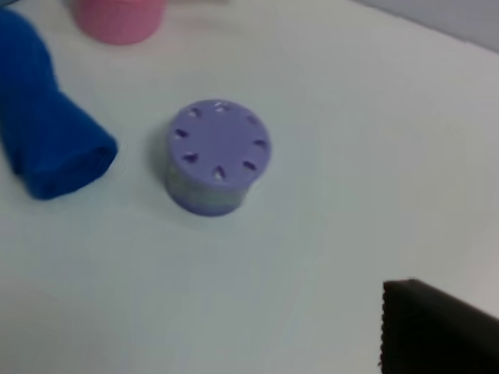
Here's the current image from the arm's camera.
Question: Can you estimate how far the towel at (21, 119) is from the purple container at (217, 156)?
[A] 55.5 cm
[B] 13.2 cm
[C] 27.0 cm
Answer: B

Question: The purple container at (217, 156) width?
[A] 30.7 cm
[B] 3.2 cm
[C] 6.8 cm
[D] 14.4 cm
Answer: C

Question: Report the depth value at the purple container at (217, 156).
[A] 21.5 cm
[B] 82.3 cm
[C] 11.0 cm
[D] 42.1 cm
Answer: D

